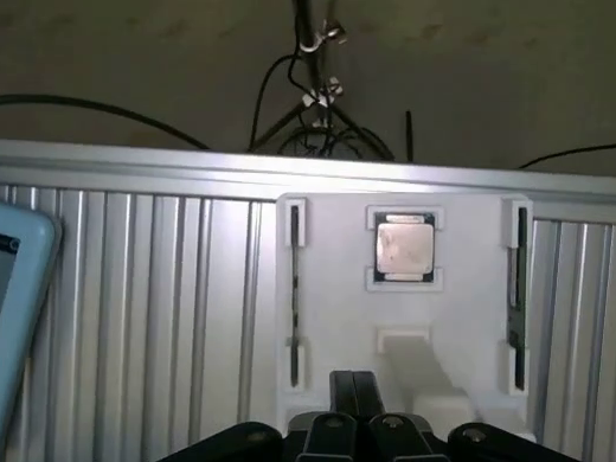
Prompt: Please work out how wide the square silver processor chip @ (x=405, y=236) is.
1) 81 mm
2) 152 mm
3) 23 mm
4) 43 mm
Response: 4)

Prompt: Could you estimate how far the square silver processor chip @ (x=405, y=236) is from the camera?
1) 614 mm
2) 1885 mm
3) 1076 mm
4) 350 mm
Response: 4)

